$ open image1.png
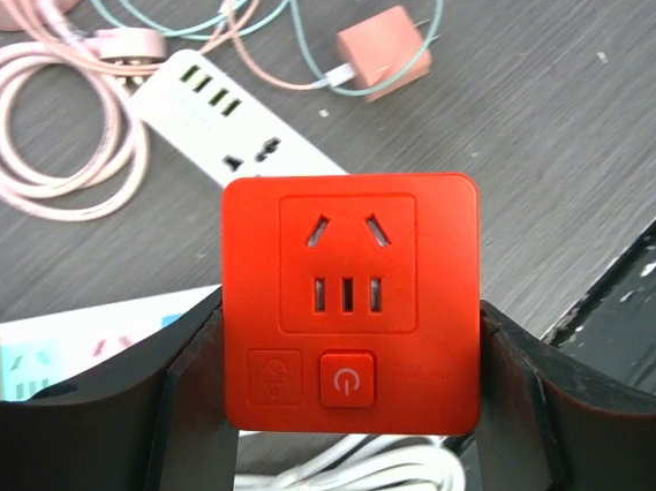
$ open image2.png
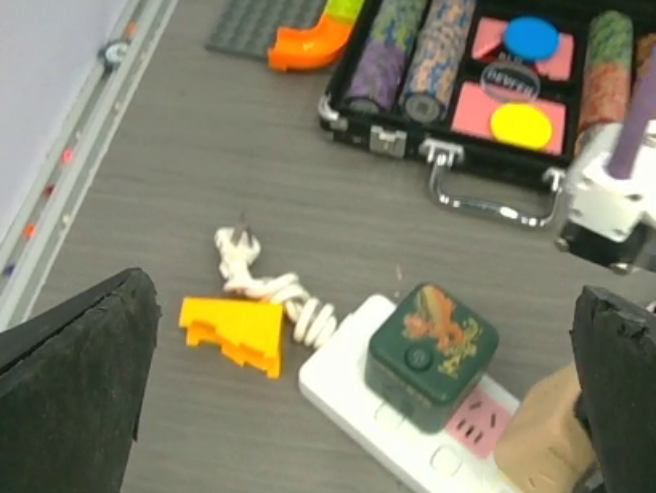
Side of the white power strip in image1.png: left.
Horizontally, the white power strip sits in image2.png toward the right.
